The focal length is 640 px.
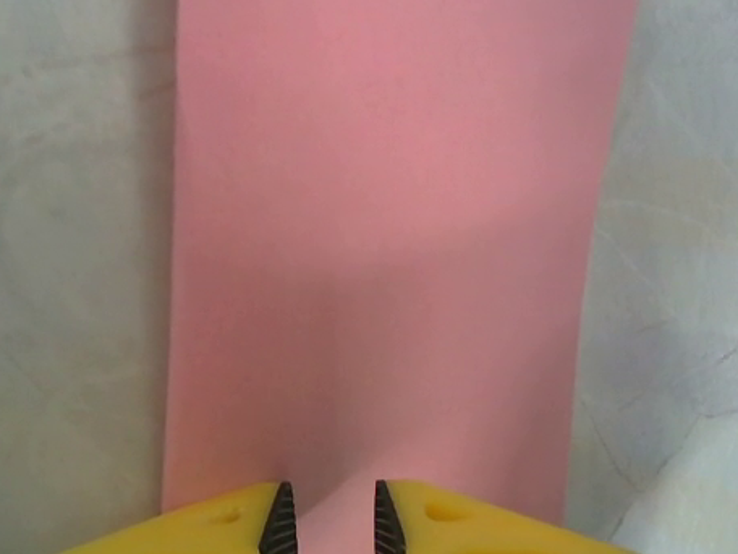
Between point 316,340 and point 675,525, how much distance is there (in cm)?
14.5

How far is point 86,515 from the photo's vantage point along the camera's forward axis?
7.5 cm

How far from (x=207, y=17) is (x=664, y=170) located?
0.397ft

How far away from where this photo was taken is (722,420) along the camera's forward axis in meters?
0.198

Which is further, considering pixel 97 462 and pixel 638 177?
pixel 638 177

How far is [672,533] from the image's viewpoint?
0.608 ft

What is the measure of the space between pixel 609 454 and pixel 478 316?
6.4 cm

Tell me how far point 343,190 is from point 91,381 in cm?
4.4

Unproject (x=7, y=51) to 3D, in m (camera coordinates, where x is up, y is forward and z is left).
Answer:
(0.024, 0.063, 0.038)

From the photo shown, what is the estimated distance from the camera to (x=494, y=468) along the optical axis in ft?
0.419

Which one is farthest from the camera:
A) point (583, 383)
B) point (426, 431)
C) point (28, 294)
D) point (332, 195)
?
point (583, 383)

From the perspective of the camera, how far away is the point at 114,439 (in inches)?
2.99

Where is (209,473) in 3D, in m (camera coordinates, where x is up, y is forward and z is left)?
(-0.027, 0.085, 0.022)

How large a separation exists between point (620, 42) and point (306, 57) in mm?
82

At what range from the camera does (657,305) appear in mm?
163

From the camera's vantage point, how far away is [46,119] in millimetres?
67

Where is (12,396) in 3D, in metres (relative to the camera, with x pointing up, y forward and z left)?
(-0.013, 0.068, 0.040)

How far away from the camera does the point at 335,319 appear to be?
9.6 cm

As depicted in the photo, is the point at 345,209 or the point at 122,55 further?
the point at 345,209

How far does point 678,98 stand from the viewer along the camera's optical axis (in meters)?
0.157

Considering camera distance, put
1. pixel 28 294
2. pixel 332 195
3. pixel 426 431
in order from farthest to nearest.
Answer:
pixel 426 431, pixel 332 195, pixel 28 294

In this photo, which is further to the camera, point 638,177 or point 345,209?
point 638,177

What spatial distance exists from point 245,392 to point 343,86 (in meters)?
0.046
